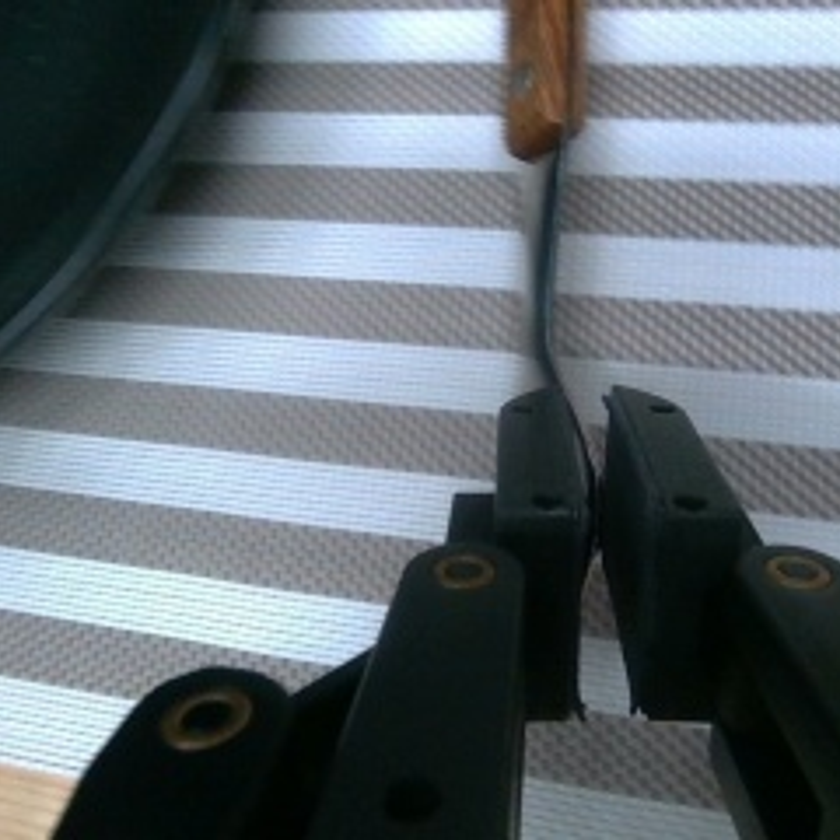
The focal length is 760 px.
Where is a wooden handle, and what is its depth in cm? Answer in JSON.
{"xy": [544, 50], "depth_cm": 12.8}
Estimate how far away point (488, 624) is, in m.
0.07
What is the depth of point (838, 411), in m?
0.12
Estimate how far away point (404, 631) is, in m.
0.06
